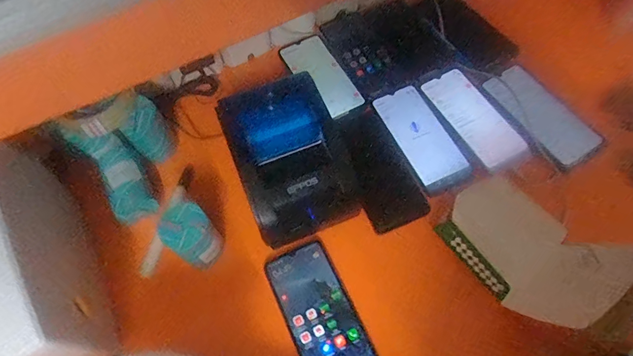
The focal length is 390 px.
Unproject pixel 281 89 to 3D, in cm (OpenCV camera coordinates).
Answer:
(-4.1, -10.5, 45.4)

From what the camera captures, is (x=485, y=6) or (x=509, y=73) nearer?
(x=509, y=73)

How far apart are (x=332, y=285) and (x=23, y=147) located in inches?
14.60

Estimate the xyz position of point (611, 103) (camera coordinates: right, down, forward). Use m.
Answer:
(0.469, -0.118, 0.615)

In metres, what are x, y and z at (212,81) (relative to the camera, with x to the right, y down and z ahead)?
(-0.149, -0.138, 0.553)

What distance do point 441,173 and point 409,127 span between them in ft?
0.24

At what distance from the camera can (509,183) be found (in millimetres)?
453

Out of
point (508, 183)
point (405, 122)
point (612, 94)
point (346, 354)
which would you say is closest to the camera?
point (346, 354)

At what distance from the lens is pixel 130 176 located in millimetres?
465

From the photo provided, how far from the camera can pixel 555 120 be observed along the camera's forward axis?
46.7cm

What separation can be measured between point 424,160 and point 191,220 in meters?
0.29

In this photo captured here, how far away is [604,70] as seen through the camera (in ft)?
1.85

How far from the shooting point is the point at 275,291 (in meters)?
0.43

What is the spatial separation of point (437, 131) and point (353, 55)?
0.592 ft

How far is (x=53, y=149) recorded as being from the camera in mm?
441

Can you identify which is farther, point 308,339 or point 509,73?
point 509,73

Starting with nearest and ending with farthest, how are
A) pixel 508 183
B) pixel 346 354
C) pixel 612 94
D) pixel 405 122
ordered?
pixel 346 354 → pixel 508 183 → pixel 405 122 → pixel 612 94

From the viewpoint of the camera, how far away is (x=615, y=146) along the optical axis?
0.40m

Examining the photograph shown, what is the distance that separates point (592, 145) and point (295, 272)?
377 millimetres

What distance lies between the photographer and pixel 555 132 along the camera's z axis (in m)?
0.47

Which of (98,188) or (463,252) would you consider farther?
(98,188)

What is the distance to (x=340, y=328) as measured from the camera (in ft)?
1.36
